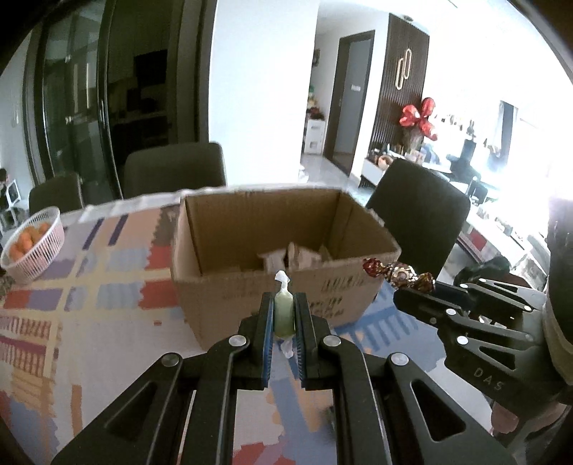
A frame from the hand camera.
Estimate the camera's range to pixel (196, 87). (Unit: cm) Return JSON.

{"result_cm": 99.1}

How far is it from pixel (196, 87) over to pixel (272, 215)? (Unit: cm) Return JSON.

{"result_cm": 122.3}

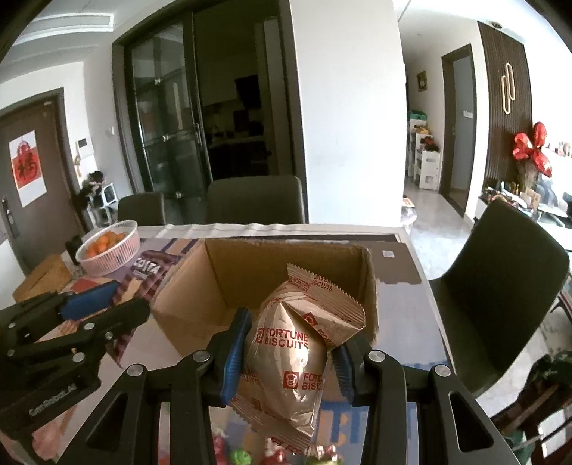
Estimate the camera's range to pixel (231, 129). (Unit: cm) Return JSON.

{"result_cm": 239.1}

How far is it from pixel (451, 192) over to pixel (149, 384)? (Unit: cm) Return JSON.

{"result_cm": 378.4}

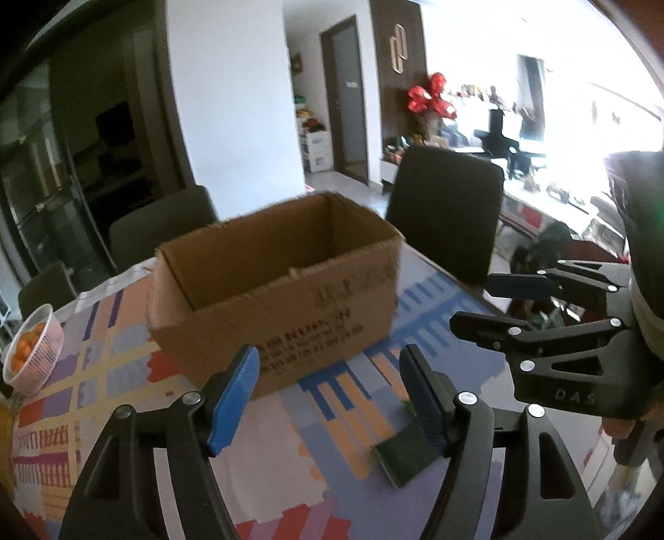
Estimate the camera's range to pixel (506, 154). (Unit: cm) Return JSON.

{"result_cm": 258.1}

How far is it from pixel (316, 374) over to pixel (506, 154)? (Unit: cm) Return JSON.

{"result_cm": 387.2}

